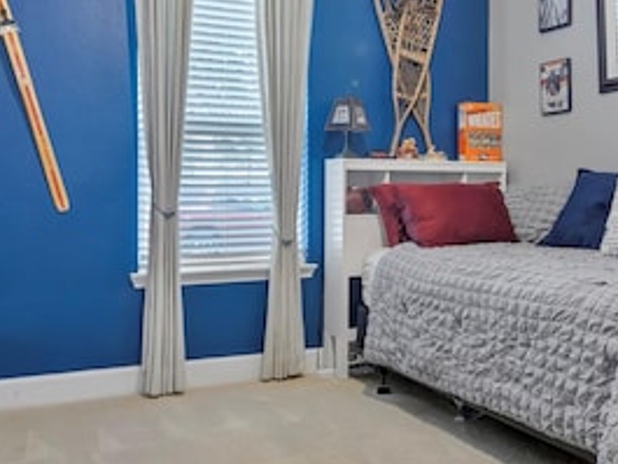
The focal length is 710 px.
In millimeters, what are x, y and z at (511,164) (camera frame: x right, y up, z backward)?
(1128, 383, -3880)

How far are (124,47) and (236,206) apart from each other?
0.91 metres

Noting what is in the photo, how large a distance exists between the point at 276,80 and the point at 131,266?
3.64 ft

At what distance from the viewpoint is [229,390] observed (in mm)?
3298

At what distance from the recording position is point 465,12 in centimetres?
395

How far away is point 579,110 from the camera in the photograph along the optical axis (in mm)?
3424

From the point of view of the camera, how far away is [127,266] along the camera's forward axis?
128 inches

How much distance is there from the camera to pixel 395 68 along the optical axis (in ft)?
12.3

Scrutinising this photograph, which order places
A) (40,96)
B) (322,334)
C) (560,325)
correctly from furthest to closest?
(322,334)
(40,96)
(560,325)

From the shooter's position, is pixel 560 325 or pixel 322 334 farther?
pixel 322 334

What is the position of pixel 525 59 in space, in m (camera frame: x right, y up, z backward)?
(1.18, 0.94, -3.75)

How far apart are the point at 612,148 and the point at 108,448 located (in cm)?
250

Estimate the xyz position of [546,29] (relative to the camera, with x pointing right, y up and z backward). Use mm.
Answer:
(1240, 1061, -3585)

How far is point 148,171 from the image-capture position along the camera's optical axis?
10.6ft

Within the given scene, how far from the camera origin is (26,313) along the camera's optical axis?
3.08 m

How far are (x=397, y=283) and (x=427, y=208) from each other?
43cm

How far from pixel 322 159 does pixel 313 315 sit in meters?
0.81

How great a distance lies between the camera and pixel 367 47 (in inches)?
146

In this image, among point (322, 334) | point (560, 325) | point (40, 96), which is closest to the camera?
point (560, 325)

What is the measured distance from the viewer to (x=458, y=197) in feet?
11.0

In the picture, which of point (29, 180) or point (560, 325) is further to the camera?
point (29, 180)

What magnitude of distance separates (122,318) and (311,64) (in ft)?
5.07

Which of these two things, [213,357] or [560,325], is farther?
[213,357]
